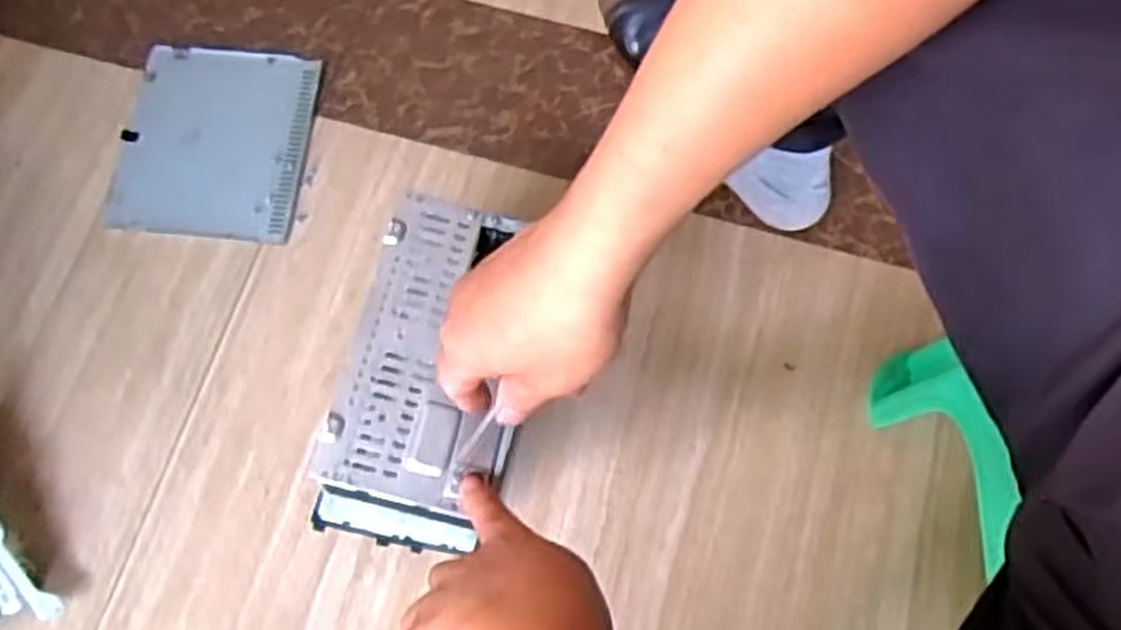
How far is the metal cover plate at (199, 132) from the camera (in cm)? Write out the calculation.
Edges: (228, 49), (198, 236)
Physical span: about 16.3 cm
Apparent span = sqrt((228 - 198)^2 + (236 - 49)^2) = 189 px
Focal length: about 910 px
Distance = focal length * physical span / apparent span = 910 * 16.3 / 189 = 78.5 cm
